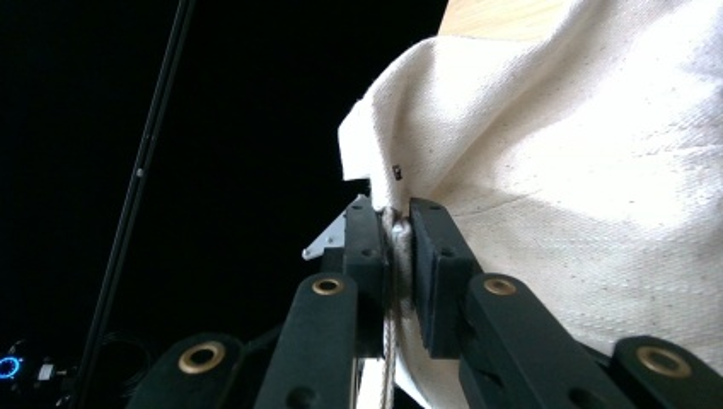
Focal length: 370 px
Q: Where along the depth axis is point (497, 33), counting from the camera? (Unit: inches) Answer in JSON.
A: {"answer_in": 20.6}
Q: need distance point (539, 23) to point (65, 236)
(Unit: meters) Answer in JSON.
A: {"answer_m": 1.231}
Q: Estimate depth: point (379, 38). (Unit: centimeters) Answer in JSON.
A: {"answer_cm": 130.7}
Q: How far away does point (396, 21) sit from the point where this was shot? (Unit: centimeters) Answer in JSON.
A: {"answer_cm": 132.2}
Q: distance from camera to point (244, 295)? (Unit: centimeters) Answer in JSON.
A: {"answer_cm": 131.9}
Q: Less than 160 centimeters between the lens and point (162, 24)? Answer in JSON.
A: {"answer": true}
